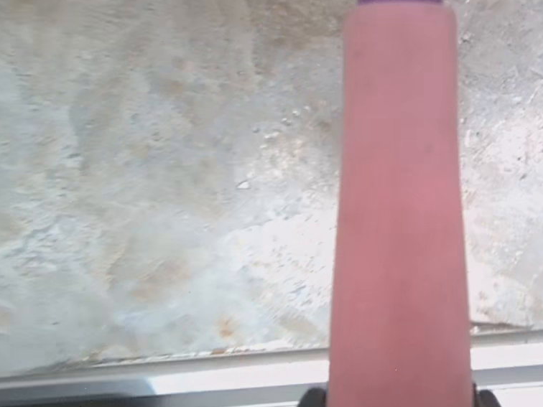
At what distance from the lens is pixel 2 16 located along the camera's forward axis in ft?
0.51

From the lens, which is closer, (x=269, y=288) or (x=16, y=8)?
(x=16, y=8)

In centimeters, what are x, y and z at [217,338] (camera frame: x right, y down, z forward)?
(-1.6, 4.3, 19.0)

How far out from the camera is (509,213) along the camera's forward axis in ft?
0.48

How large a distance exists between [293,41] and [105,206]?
0.260 ft

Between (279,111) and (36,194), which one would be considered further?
(36,194)

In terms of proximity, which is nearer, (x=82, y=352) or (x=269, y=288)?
(x=269, y=288)

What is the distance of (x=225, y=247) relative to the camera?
0.567 feet

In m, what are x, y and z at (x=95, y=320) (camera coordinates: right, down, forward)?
(-0.057, 0.036, 0.196)

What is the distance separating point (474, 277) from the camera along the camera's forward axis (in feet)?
0.52

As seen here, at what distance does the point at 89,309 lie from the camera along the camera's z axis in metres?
0.20

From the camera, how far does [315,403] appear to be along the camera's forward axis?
0.09 m

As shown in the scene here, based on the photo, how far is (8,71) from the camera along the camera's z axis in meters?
0.16

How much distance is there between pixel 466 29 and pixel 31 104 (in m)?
0.13

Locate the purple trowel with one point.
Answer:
(400, 100)

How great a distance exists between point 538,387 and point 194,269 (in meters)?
0.13

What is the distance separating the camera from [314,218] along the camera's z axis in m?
0.16

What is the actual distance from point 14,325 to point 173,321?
5.5cm
